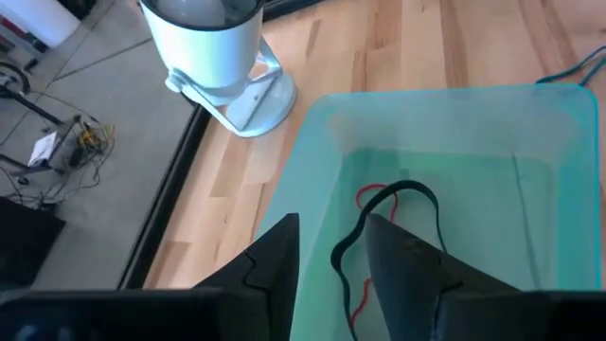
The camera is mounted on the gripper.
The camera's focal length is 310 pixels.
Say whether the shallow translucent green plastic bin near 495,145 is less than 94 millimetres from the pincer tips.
no
